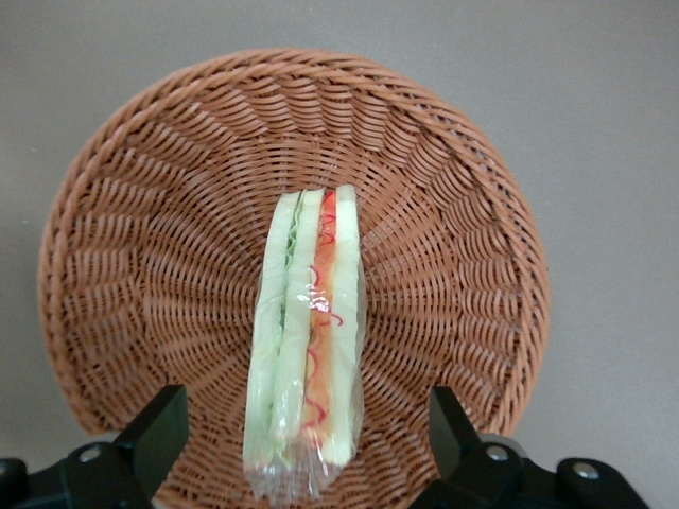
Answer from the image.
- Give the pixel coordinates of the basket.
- (139,212)
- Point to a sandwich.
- (309,339)
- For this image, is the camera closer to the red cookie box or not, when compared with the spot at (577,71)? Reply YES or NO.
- not in frame
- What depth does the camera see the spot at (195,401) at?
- about 287 mm
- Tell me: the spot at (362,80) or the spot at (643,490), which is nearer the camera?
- the spot at (362,80)
